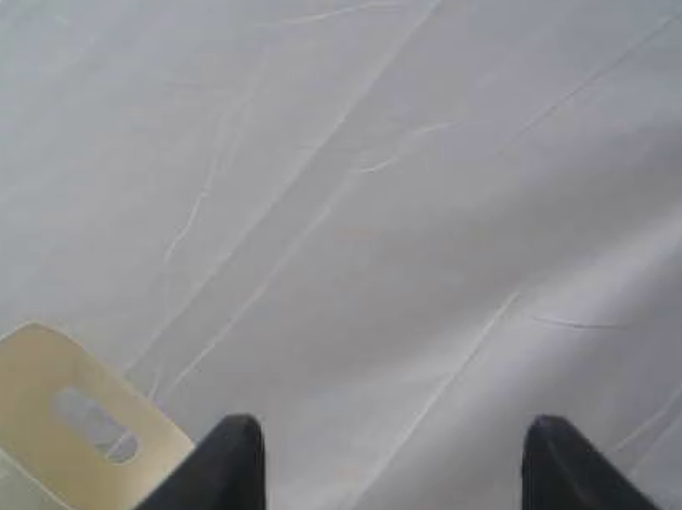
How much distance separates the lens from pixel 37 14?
71.7 cm

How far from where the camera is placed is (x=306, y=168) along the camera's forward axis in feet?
2.530

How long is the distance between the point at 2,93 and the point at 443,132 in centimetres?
39.3

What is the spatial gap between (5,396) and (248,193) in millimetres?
271

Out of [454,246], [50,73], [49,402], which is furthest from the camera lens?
[454,246]

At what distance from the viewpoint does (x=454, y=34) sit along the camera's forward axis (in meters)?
0.781

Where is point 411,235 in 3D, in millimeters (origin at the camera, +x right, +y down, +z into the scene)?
(69, -20, 796)

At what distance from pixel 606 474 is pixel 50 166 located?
2.307 feet

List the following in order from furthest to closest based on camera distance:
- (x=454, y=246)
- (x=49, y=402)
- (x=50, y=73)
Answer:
(x=454, y=246), (x=50, y=73), (x=49, y=402)

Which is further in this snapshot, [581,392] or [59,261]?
[581,392]

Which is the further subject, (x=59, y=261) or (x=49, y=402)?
(x=59, y=261)

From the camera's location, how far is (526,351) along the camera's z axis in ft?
2.720

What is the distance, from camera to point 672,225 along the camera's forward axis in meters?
0.844

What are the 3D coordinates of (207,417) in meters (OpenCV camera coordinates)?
(-0.126, 0.154, 0.784)

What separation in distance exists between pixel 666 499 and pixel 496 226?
2.401 feet

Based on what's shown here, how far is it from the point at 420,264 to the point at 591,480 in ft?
2.308

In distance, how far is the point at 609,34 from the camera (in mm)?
811

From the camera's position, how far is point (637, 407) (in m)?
0.858

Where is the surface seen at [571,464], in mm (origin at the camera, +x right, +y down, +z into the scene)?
(30, 27, 105)

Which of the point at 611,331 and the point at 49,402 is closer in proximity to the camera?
the point at 49,402

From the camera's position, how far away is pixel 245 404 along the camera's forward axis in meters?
0.790

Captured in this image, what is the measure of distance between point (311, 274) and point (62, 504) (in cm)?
40.6

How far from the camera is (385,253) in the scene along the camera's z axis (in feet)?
2.604
